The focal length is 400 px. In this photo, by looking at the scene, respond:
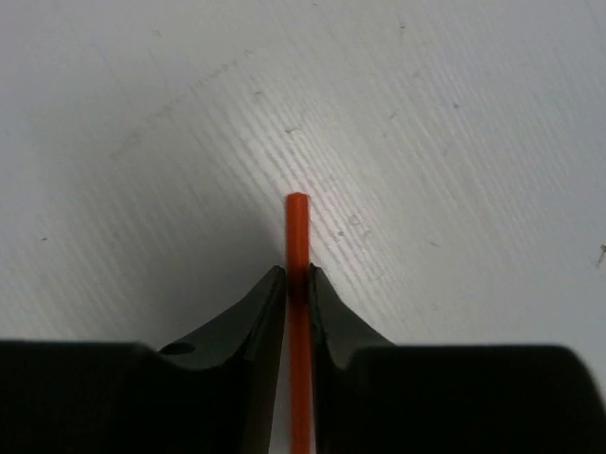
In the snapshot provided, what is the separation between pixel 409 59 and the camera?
15.3 centimetres

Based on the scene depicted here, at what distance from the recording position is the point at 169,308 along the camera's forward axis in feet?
0.477

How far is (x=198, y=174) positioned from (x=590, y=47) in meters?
0.165

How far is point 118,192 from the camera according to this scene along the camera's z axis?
0.468 ft

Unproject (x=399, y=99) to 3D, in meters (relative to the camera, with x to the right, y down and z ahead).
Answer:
(0.037, -0.048, 0.152)

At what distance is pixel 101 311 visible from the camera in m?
0.143

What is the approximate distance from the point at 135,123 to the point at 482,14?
0.454 ft

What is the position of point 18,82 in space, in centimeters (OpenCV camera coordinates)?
(-9.7, -4.9, 13.9)

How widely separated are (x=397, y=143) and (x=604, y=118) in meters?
0.090

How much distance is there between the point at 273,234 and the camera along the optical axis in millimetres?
149

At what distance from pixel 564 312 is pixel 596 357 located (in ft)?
0.081

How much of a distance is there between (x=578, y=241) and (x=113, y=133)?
186mm

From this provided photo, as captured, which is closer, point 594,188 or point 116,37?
point 116,37

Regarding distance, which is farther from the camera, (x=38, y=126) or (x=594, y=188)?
(x=594, y=188)

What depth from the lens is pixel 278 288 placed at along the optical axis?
0.435 ft

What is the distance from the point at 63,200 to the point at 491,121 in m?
0.162

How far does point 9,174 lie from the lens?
139 mm

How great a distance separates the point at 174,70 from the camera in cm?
14.4

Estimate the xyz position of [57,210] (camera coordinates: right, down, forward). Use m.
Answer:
(-0.085, -0.006, 0.141)

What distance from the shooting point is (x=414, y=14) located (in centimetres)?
15.2
